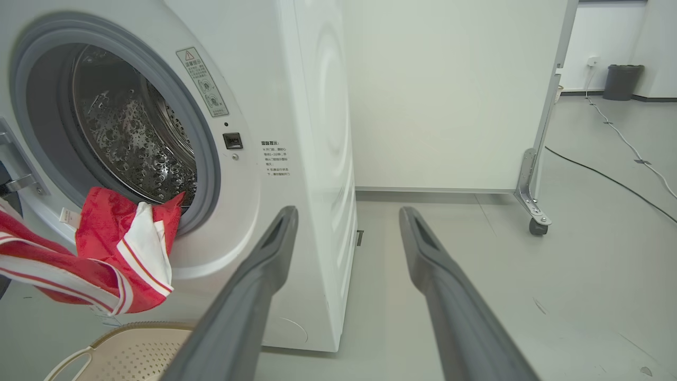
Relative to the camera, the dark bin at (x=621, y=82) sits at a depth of 85.9 inches.
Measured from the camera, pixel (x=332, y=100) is 19.0 inches away.
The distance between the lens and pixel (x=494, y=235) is 32.8 inches.
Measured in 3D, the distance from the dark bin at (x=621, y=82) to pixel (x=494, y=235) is 107.7 inches.
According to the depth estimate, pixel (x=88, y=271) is 11.1 inches from the camera.
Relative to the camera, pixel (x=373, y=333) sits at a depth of 22.8 inches.
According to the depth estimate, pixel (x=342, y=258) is 23.0 inches from the camera.
